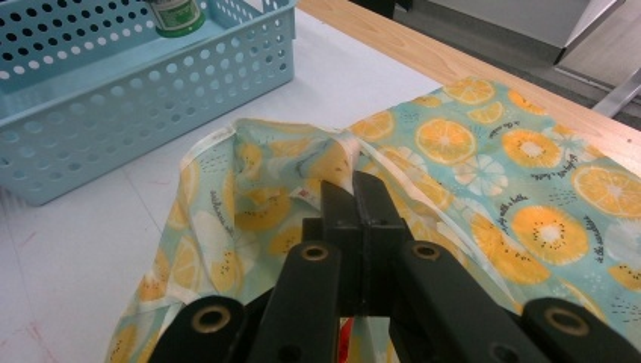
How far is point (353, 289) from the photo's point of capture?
82mm

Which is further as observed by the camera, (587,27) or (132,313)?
(587,27)

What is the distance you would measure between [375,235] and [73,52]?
1.501ft

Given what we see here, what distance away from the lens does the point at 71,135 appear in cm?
24.8

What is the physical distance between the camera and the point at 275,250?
0.22m

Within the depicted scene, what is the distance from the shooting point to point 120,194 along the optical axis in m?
0.28

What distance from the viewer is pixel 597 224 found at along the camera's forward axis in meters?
0.23

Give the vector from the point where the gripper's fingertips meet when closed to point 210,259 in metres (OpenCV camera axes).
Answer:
(-0.066, 0.034, 0.059)

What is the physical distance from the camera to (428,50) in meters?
0.42

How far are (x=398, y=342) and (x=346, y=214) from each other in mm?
33

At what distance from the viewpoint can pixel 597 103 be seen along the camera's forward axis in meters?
1.20

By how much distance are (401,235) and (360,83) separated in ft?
0.98

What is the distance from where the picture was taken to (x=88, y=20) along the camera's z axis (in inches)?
14.70

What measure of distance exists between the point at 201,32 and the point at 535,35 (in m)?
1.53

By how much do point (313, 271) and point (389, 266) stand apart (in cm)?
2.2

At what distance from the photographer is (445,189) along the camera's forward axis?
0.853ft

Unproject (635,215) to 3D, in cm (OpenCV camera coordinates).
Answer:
(22.6, 2.5, 23.4)

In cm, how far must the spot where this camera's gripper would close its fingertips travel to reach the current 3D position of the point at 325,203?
1.8

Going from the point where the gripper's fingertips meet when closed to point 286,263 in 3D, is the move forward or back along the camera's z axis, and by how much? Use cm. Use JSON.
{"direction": "back", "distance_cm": 4.4}

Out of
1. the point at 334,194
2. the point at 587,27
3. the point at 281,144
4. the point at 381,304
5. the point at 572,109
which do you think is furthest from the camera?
the point at 587,27

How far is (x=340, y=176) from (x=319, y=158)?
0.02 meters

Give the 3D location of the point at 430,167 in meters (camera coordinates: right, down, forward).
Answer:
(0.092, -0.012, 0.276)

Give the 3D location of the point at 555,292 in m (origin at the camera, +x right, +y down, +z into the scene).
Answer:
(0.151, 0.071, 0.208)

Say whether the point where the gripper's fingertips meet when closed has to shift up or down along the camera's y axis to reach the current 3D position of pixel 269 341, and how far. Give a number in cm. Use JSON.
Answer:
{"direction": "down", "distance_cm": 1.8}

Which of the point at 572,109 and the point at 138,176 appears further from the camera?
the point at 572,109

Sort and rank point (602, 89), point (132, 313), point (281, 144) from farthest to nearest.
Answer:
point (602, 89) → point (132, 313) → point (281, 144)

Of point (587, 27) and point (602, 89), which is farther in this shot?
point (587, 27)
